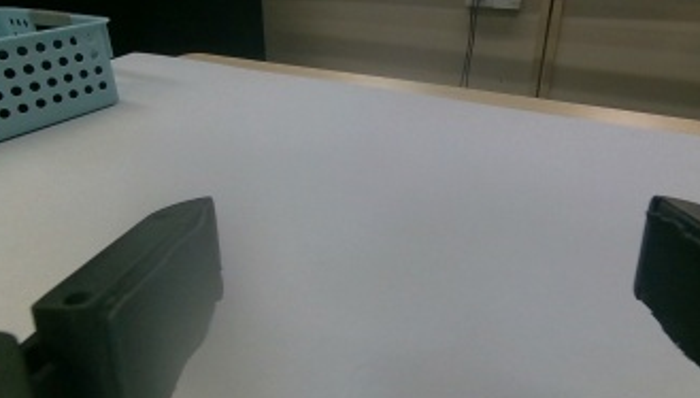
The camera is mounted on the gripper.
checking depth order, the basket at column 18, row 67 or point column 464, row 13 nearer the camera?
basket at column 18, row 67
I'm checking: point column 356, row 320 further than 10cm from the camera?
yes
